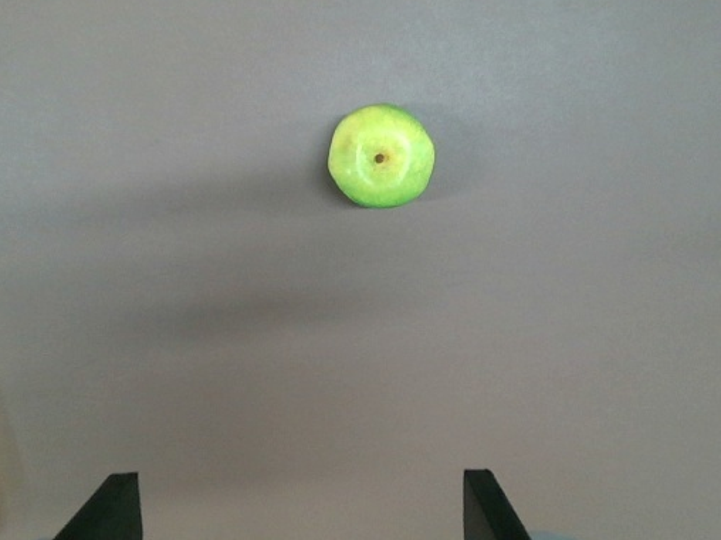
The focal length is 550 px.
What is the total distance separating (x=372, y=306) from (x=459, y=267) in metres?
0.084

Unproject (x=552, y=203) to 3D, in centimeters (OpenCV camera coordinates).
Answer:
(16.4, -5.7, 47.6)

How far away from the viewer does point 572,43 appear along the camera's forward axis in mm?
445

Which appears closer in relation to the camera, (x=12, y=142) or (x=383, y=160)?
(x=383, y=160)

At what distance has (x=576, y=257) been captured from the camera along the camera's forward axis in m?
0.488

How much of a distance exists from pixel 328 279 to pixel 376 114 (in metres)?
0.156

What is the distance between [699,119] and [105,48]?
488 mm

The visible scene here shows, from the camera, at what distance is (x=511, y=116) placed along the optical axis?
18.02 inches

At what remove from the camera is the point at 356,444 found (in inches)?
20.89

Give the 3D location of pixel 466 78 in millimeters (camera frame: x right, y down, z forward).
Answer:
(85, -155, 450)

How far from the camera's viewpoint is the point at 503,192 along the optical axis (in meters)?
0.473

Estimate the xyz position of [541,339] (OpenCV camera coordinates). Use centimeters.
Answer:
(16.5, 6.4, 50.7)

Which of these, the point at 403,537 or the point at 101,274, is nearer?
the point at 101,274

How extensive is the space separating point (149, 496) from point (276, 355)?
0.206 m

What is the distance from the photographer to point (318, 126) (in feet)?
1.498

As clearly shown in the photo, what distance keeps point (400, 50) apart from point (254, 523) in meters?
0.471

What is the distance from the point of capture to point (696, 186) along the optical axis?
1.556ft

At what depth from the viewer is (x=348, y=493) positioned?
0.544 m

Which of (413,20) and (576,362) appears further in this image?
(576,362)

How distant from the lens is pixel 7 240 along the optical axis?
0.474 meters

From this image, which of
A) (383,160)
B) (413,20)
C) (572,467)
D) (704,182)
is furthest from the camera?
(572,467)

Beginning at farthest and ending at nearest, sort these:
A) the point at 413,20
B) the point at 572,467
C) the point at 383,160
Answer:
the point at 572,467 → the point at 413,20 → the point at 383,160

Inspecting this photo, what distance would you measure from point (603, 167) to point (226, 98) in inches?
12.59
